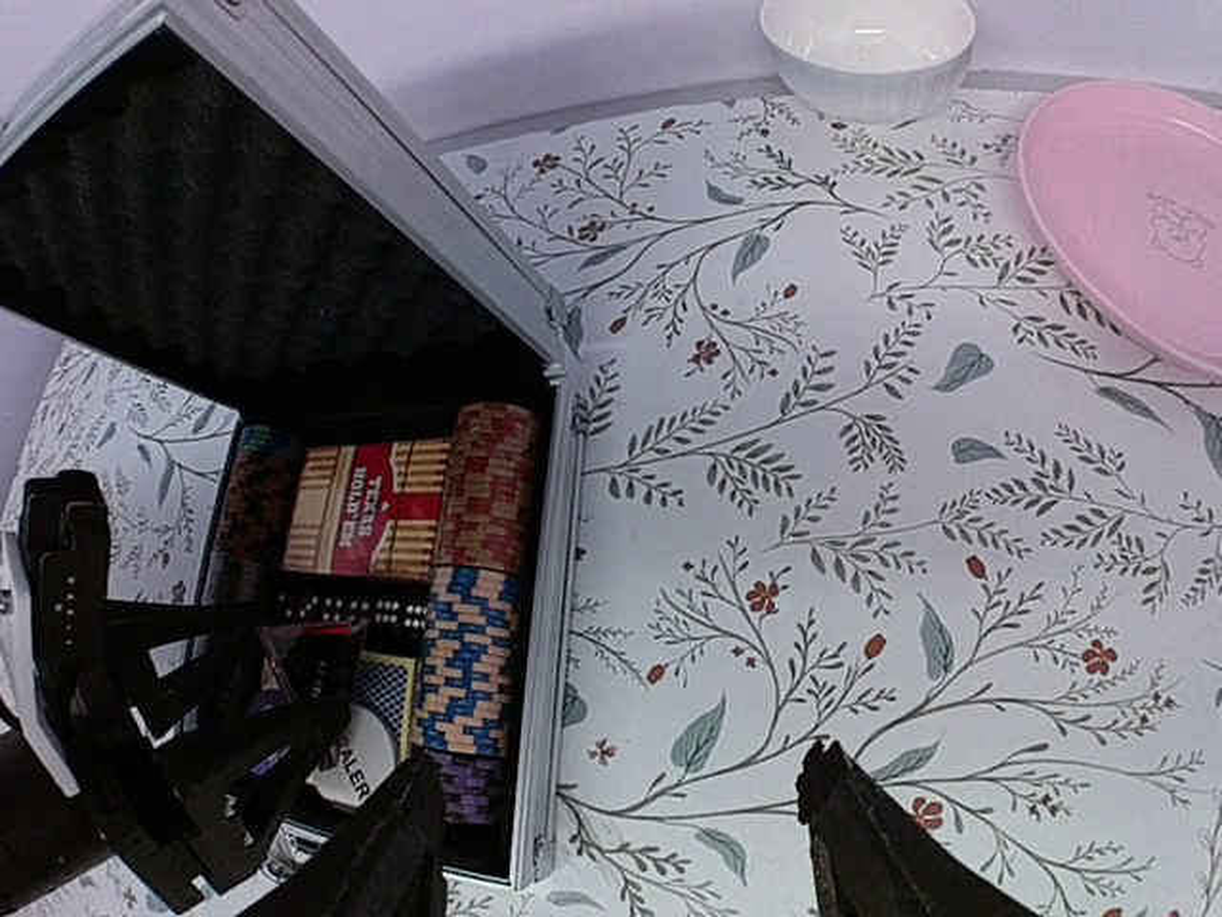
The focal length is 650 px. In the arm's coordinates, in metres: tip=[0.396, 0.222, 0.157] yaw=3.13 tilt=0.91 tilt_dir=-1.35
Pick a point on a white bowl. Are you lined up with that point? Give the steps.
White bowl: pixel (863, 46)
Where the gripper would land if lowered vertically: (736, 757)
Error right in the picture ≈ 0.121 m
Error up in the picture ≈ 0.350 m
Picture right, in the arm's axes = (cos(yaw), sin(yaw)) = (cos(3.13), sin(3.13)) = (-1.000, 0.012)
Picture up, in the arm's axes = (-sin(yaw), cos(yaw)) = (-0.012, -1.000)
Move = error right × picture right + error up × picture up = 0.121 × (-1.000, 0.012) + 0.350 × (-0.012, -1.000) = (-0.125, -0.349) m
New position = tip + move = (0.396, 0.222) + (-0.125, -0.349) = (0.271, -0.127) m
Distance to move = √((-0.125)² + (-0.349)²) = 0.371 m
Lined up (within 0.02 m)? 0.371 ≥ 0.02, so no
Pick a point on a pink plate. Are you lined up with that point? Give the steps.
Pink plate: pixel (1127, 213)
Where the gripper would land if lowered vertically: (736, 757)
Error right in the picture ≈ 0.233 m
Error up in the picture ≈ 0.219 m
Picture right, in the arm's axes = (cos(yaw), sin(yaw)) = (cos(3.13), sin(3.13)) = (-1.000, 0.012)
Picture up, in the arm's axes = (-sin(yaw), cos(yaw)) = (-0.012, -1.000)
Move = error right × picture right + error up × picture up = 0.233 × (-1.000, 0.012) + 0.219 × (-0.012, -1.000) = (-0.236, -0.216) m
New position = tip + move = (0.396, 0.222) + (-0.236, -0.216) = (0.160, 0.006) m
Distance to move = √((-0.236)² + (-0.216)²) = 0.320 m
Lined up (within 0.02 m)? 0.320 ≥ 0.02, so no
